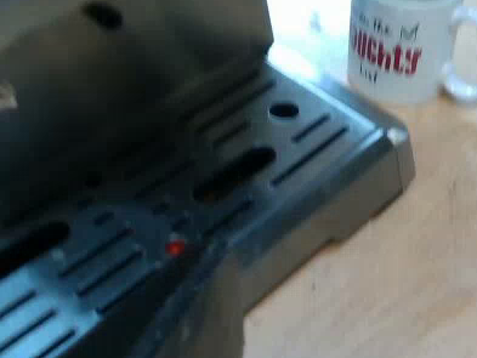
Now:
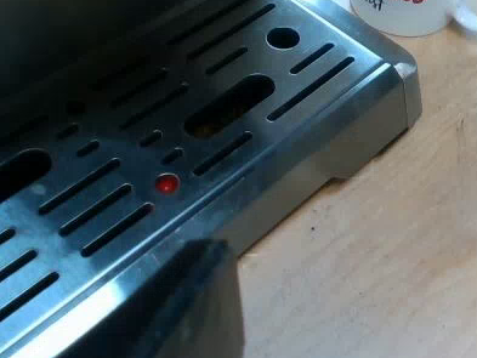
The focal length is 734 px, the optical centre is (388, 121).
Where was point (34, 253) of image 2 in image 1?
[53, 312]
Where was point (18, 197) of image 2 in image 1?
[39, 262]
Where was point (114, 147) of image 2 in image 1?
[128, 216]
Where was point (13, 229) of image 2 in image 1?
[35, 291]
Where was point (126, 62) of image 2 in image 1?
[141, 137]
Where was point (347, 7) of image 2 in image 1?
[345, 80]
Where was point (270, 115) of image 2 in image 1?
[272, 181]
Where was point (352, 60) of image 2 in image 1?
[348, 128]
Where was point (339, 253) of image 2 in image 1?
[339, 310]
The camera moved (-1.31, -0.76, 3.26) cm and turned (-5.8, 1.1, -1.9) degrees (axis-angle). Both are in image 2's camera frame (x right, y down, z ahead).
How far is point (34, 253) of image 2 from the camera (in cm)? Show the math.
Same point in image 1: (53, 312)
Lens distortion: small
Corrected for the turn = (53, 312) rotated by (5.8, -1.1, 1.9) degrees = (38, 225)
Parallax in y = 225 - 253 = -28 px
Pixels from centre = 225 - 121 = 104 px
Depth = (focal length × move down - pixels from centre × move ahead) / parallax = (734 × (-0.76) - 104 × 3.26) / (-28) = (-557.84 - 339.04) / (-28) = -896.88 / (-28) = 32.0 cm
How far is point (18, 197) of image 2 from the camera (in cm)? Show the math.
Same point in image 1: (39, 262)
Lens distortion: small
Corrected for the turn = (39, 262) rotated by (5.8, -1.1, 1.9) degrees = (23, 175)
Parallax in y = 175 - 197 = -22 px
Pixels from centre = 175 - 121 = 54 px
Depth = (focal length × move down - pixels from centre × move ahead) / parallax = (734 × (-0.76) - 54 × 3.26) / (-22) = (-557.84 - 176.04) / (-22) = -733.88 / (-22) = 33.4 cm
